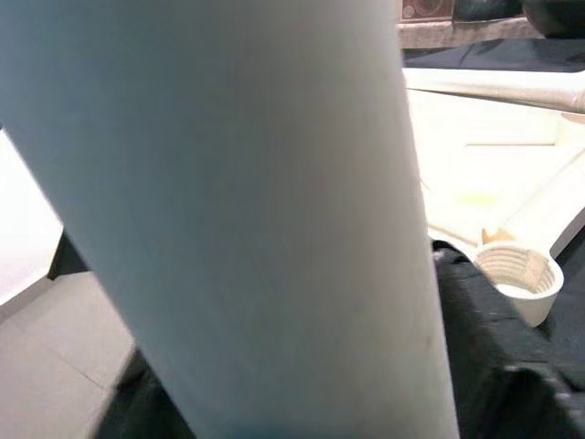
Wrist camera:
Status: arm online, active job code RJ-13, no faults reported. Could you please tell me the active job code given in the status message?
The active job code is RJ-13.

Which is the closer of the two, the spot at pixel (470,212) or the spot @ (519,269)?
The spot @ (519,269)

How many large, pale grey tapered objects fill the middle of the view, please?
Just one

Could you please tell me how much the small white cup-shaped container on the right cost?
Can't tell from the photo

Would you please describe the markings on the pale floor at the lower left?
The floor has thin lines on it, like the joints between tiles.

